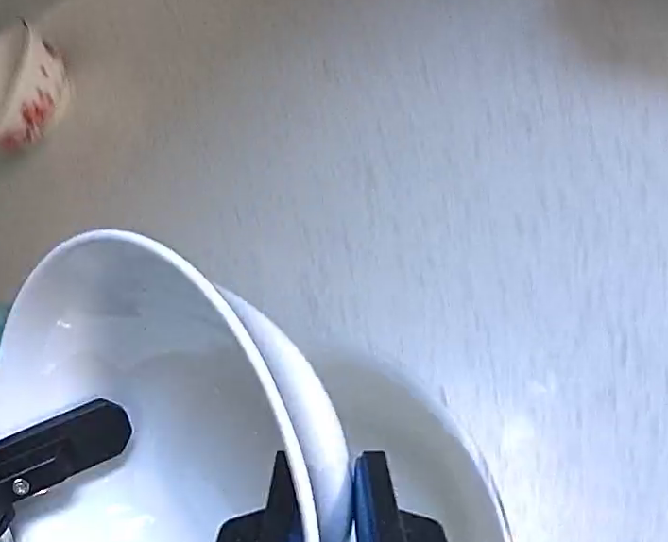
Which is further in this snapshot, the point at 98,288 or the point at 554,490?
the point at 554,490

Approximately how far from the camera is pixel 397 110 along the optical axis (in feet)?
0.937

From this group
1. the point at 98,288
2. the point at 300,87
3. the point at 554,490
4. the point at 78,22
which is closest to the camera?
the point at 98,288

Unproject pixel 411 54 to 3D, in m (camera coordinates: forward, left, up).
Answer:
(0.286, -0.041, 0.114)

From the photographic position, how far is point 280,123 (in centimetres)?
32.3

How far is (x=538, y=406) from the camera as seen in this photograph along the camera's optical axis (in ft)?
0.752

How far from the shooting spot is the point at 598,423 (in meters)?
0.215

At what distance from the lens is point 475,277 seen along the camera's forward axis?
25.2cm

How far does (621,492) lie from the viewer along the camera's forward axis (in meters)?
0.204

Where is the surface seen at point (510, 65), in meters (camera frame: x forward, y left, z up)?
(0.257, -0.085, 0.100)

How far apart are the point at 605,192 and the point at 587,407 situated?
0.301 feet

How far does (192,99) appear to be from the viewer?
1.190 feet

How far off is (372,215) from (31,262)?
1.000 feet

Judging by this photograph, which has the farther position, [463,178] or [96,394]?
[463,178]

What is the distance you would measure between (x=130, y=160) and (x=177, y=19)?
113 millimetres

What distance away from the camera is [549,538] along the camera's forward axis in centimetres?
21.5

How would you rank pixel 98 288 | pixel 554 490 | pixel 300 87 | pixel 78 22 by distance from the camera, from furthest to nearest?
pixel 78 22, pixel 300 87, pixel 554 490, pixel 98 288

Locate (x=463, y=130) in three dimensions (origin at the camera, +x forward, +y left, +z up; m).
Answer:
(0.266, -0.062, 0.067)

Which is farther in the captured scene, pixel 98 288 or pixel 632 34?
pixel 632 34

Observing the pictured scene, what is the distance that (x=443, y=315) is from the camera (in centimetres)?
25.8

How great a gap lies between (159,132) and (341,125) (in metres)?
0.145

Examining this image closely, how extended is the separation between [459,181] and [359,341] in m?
0.090

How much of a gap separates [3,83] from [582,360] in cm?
47.9
